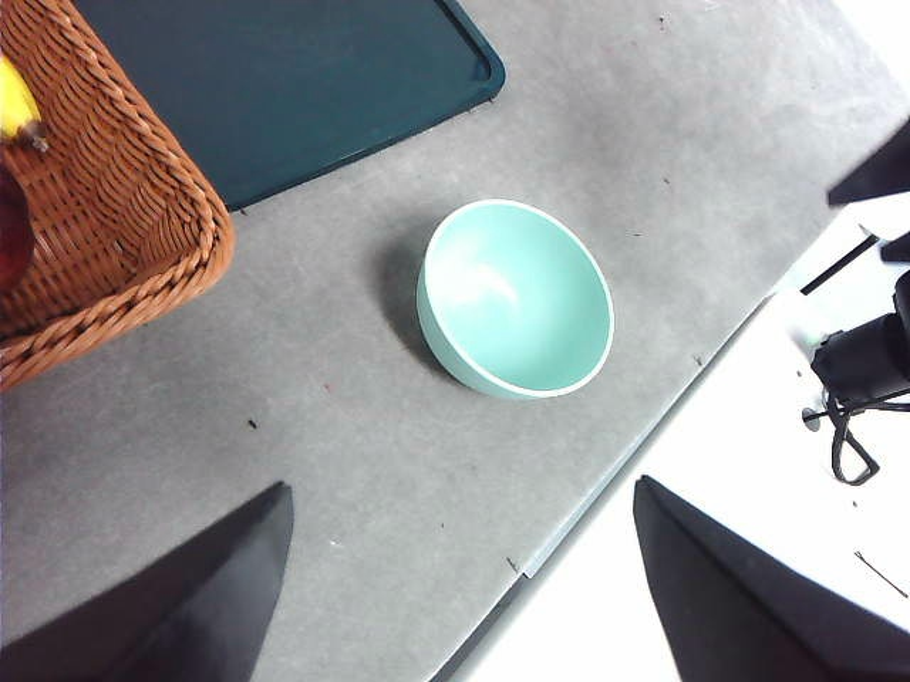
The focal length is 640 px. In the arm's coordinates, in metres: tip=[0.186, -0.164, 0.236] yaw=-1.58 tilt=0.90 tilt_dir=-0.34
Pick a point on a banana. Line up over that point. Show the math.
Banana: at (20, 117)
Where the gripper would land: (291, 608)
Gap right in the image ≈ -0.150 m
Gap up in the image ≈ 0.190 m
Image right, in the arm's axes = (cos(yaw), sin(yaw)) = (cos(-1.58), sin(-1.58)) = (-0.009, -1.000)
Image up, in the arm's axes = (-sin(yaw), cos(yaw)) = (1.000, -0.009)
Move = gap right * image right + gap up * image up = -0.150 * (-0.009, -1.000) + 0.190 * (1.000, -0.009) = (0.191, 0.148) m
Target = tip + move = (0.186, -0.164) + (0.191, 0.148) = (0.377, -0.016) m
Distance to move = sqrt(0.191^2 + 0.148^2) = 0.242 m
Lined up before the move (within 0.02 m)? 0.242 >= 0.02, so no
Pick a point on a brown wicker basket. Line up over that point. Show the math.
Brown wicker basket: at (134, 233)
Where the gripper would land: (291, 608)
Gap right in the image ≈ -0.100 m
Gap up in the image ≈ 0.164 m
Image right, in the arm's axes = (cos(yaw), sin(yaw)) = (cos(-1.58), sin(-1.58)) = (-0.009, -1.000)
Image up, in the arm's axes = (-sin(yaw), cos(yaw)) = (1.000, -0.009)
Move = gap right * image right + gap up * image up = -0.100 * (-0.009, -1.000) + 0.164 * (1.000, -0.009) = (0.165, 0.099) m
Target = tip + move = (0.186, -0.164) + (0.165, 0.099) = (0.351, -0.065) m
Distance to move = sqrt(0.165^2 + 0.099^2) = 0.192 m
Lined up before the move (within 0.02 m)? 0.192 >= 0.02, so no
